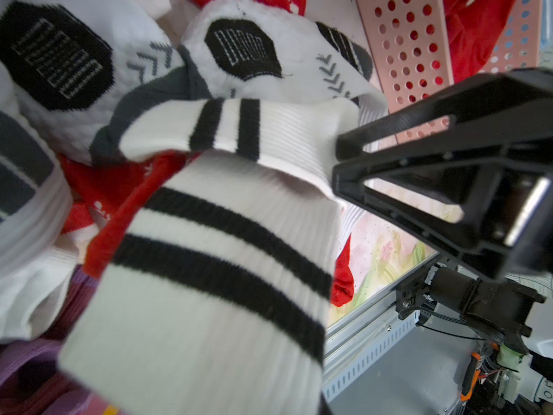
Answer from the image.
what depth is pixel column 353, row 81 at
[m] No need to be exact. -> It's 0.18 m away.
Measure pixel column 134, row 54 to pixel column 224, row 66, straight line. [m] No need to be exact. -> ~0.05 m
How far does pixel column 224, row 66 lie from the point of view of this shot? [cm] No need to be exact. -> I'd estimate 14 cm.
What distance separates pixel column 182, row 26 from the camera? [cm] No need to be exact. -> Somewhere near 17 cm.
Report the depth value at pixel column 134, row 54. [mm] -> Roughly 132 mm from the viewpoint.
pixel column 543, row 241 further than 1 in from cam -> Yes
